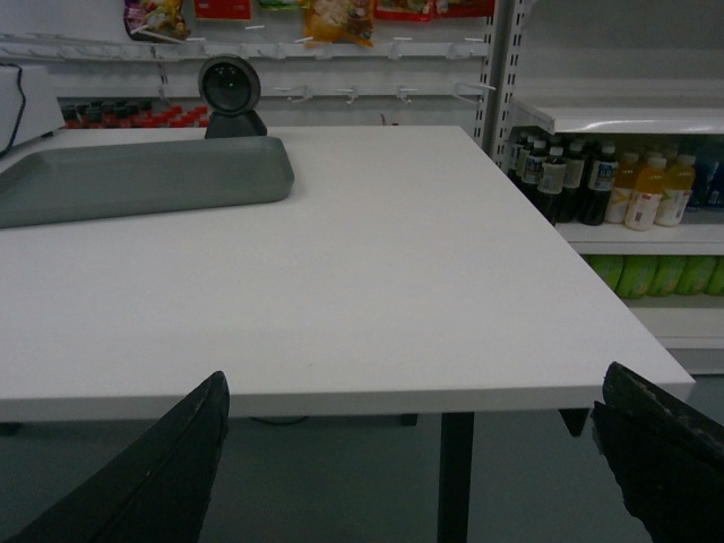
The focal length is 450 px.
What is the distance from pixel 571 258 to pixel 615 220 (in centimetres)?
96.2

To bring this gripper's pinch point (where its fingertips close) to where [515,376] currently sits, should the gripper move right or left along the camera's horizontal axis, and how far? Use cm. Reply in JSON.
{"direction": "right", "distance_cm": 7.9}

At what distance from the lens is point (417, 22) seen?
1177mm

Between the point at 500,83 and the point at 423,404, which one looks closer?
the point at 423,404

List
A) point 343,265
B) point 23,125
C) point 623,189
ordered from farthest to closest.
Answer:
point 623,189
point 23,125
point 343,265

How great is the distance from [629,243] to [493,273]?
923 mm

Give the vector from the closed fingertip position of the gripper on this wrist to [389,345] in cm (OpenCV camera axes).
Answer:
(0.4, 2.1, 19.8)

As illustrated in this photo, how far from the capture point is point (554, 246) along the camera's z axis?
0.42m

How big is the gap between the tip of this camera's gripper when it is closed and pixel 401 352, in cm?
19.4

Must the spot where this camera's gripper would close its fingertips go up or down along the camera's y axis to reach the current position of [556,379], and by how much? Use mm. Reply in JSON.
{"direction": "down", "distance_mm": 37}

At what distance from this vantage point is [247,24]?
118.4cm

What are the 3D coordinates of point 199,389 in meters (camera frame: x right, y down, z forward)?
(-0.034, 0.022, 0.090)

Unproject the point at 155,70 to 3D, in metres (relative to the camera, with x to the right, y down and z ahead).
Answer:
(-0.595, -0.583, 1.247)

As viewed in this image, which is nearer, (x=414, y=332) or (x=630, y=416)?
(x=630, y=416)

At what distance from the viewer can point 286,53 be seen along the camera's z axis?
1.22 m

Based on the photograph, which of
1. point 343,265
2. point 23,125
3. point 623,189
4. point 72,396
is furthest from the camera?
point 623,189

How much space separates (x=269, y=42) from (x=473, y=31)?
55.1 cm

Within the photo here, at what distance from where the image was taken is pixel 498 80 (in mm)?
1291

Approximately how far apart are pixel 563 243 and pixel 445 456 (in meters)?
0.34

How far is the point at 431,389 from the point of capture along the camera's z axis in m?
0.26

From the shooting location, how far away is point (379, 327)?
1.039ft

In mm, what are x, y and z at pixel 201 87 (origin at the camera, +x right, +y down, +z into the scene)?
(-255, -293, 683)

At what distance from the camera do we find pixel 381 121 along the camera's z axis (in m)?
1.33

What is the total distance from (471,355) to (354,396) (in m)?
0.08

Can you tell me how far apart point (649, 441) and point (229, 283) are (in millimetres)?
340

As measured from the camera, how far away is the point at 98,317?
0.33 m

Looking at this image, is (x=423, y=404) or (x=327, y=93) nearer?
(x=423, y=404)
